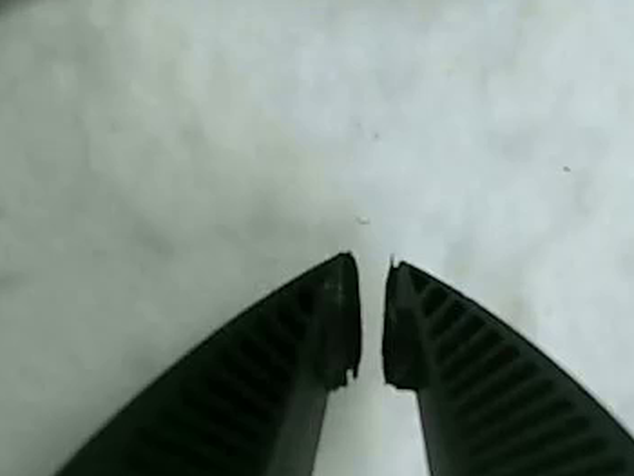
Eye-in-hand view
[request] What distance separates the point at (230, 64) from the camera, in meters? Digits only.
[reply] 0.155
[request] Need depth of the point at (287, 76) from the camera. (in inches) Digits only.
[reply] 6.1
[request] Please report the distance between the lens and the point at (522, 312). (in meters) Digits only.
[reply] 0.163
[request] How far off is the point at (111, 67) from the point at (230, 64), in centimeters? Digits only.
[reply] 2.1
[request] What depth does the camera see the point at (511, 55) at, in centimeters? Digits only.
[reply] 15.7
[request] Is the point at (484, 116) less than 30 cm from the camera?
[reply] yes
